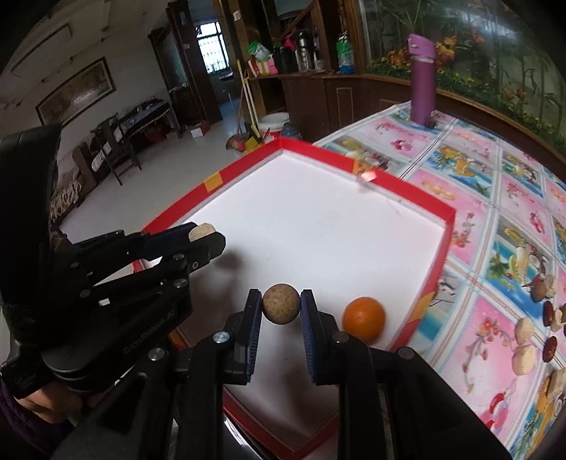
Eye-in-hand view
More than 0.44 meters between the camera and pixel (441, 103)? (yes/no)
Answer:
Yes.
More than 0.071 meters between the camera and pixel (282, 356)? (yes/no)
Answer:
Yes.
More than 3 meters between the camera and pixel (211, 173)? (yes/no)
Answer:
No.
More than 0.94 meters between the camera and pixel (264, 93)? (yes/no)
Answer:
Yes.
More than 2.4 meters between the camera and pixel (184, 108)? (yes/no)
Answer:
Yes.
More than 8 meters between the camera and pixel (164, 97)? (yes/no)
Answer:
No.
